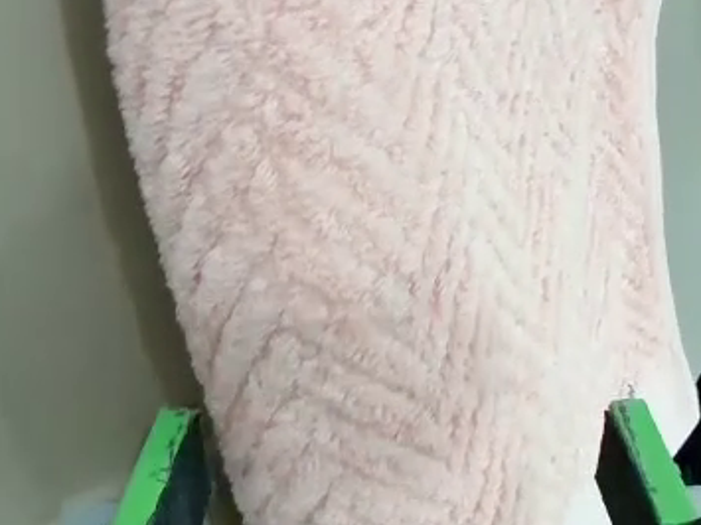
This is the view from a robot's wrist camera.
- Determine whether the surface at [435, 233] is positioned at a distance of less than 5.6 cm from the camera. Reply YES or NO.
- NO
